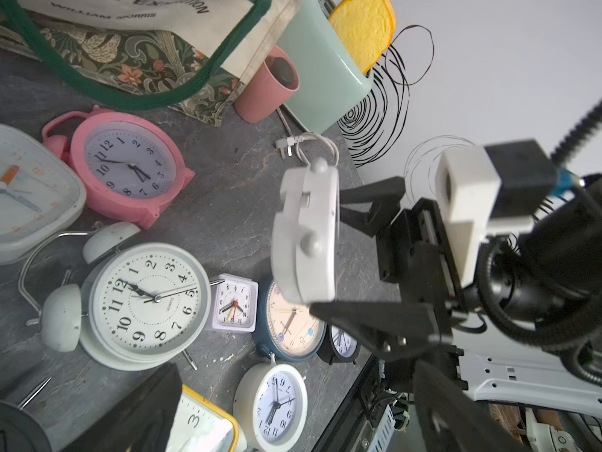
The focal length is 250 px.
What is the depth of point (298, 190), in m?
0.17
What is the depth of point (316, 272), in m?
0.15
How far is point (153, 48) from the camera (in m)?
0.30
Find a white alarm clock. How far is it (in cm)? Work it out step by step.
Position in the image: (271, 396)
Edges: (234, 397), (307, 409)
Apparent size = √((307 − 234)² + (409 − 397)²) = 74 px
Real size ≈ 9.4 cm
Distance from the camera = focal length × real size / apparent size = 250 × 9.4 / 74 = 31.8 cm
